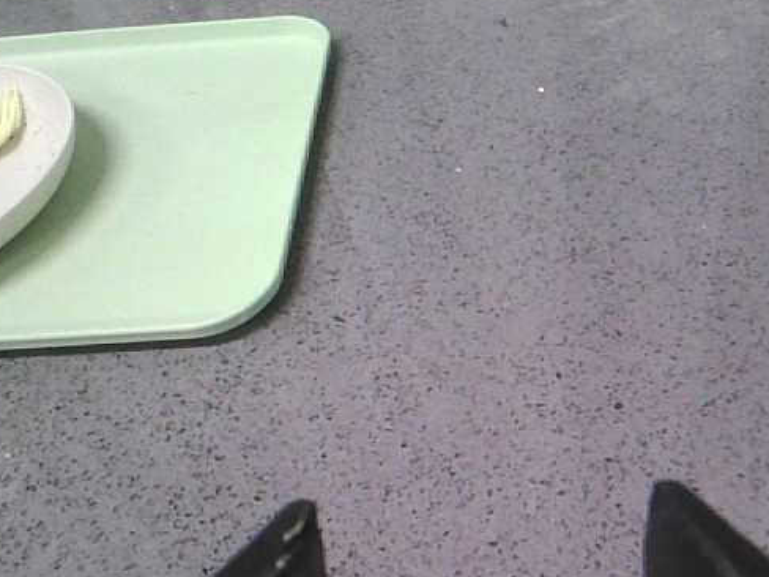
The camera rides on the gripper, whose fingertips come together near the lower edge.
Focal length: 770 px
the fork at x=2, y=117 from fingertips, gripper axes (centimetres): 27 left; 3 up; 35 forward
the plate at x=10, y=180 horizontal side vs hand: left
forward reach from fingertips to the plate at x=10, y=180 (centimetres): 31
